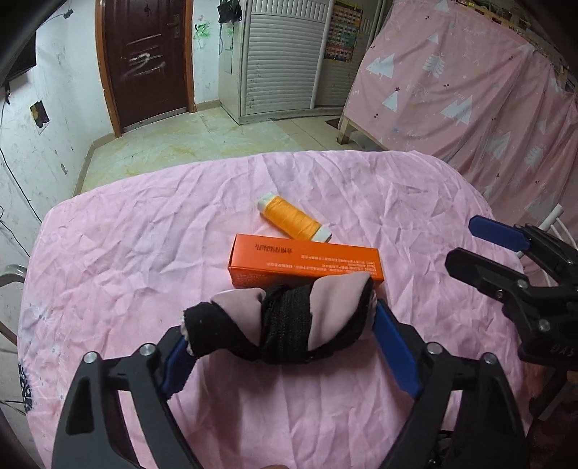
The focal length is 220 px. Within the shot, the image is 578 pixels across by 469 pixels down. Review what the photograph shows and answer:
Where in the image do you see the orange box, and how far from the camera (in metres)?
(303, 260), 0.124 metres

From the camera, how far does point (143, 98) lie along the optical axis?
57.30 inches

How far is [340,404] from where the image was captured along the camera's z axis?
0.099m

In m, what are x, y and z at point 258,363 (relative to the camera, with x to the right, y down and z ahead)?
(-0.018, 0.065, 0.109)

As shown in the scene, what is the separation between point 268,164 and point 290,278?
12.8cm

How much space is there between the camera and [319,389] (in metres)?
0.104

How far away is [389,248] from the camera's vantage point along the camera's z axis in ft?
0.550

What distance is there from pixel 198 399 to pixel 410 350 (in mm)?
106

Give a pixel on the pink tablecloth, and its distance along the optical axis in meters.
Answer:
(152, 231), 0.146 meters

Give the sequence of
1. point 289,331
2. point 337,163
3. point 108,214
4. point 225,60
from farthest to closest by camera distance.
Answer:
point 225,60 → point 337,163 → point 108,214 → point 289,331

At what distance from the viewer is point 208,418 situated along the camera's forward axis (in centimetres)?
8.6

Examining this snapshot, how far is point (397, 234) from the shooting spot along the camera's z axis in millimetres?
177

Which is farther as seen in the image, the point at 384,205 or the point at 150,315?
the point at 384,205

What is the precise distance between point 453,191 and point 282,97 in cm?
194.9

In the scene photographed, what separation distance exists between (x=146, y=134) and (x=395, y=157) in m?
2.212

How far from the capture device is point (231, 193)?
176 millimetres

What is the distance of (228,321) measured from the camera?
8.3 centimetres

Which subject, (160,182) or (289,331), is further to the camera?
(160,182)

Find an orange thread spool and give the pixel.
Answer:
(294, 217)

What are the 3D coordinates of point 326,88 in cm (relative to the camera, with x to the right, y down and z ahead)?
(36.8, -158.6, 180.9)
